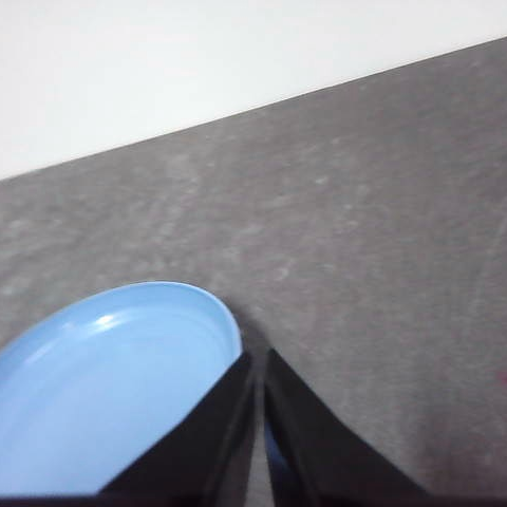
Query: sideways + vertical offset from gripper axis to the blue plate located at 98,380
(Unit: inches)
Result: Move the gripper 4.1 in to the left and 4.7 in down.
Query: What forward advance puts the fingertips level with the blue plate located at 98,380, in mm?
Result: Close to 158 mm.
